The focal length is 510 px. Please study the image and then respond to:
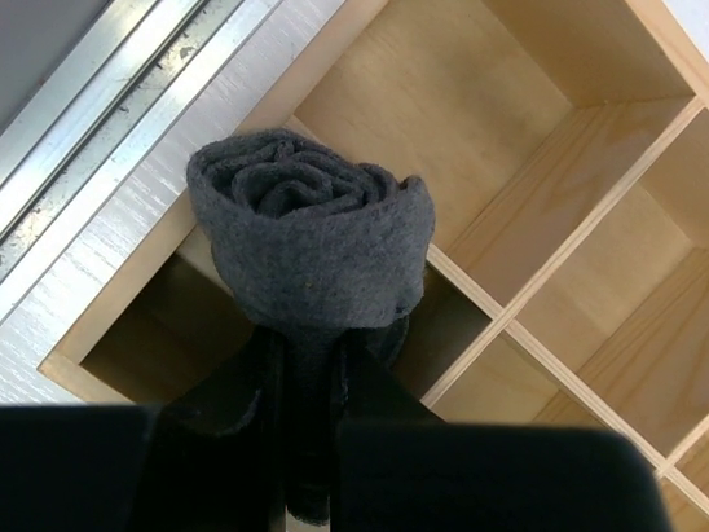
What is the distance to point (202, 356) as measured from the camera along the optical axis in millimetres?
164

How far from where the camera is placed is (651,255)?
7.49 inches

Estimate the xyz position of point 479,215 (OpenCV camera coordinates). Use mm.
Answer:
(42, -17, 173)

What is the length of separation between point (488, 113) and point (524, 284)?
6.7cm

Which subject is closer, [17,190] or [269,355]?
[269,355]

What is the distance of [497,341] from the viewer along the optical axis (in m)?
0.185

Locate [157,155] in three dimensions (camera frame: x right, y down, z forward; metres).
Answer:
(-0.061, -0.034, 0.153)

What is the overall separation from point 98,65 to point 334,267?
119 mm

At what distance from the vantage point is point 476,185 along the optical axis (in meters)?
0.171

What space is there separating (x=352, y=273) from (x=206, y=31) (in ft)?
0.370

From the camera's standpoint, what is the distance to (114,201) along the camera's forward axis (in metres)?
0.154

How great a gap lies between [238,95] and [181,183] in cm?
3.2

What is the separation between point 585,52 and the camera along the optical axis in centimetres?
14.4

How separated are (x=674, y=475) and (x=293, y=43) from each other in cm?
17.4

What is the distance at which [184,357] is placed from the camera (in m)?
0.154

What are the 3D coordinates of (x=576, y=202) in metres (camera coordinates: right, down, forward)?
(0.058, -0.017, 0.133)

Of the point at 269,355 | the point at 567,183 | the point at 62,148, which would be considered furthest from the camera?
the point at 62,148

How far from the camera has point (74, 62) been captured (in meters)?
0.163

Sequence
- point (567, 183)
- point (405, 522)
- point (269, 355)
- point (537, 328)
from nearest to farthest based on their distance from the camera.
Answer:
point (405, 522), point (269, 355), point (567, 183), point (537, 328)

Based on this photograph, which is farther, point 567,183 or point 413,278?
point 567,183

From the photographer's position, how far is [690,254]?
192mm

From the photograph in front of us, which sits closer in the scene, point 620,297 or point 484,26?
point 484,26

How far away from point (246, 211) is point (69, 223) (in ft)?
0.334
